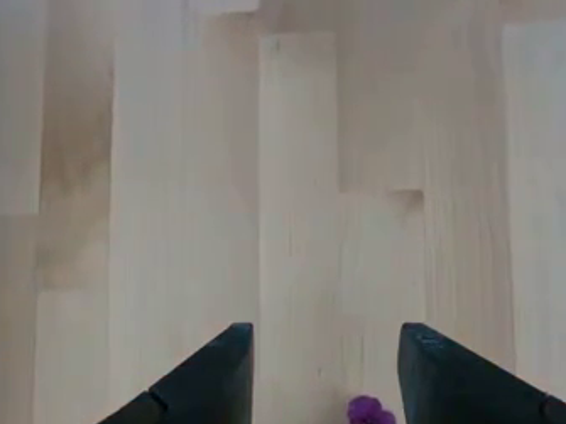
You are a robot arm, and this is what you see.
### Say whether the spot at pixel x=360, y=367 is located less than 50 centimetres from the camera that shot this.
Yes.

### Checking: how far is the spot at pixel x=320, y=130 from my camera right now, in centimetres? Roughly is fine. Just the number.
33

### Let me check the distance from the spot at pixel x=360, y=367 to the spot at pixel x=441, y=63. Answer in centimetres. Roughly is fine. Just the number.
18

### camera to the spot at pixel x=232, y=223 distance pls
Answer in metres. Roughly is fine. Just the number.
0.32

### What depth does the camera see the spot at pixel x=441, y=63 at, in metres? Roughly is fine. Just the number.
0.33

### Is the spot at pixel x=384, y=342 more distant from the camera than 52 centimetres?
No.

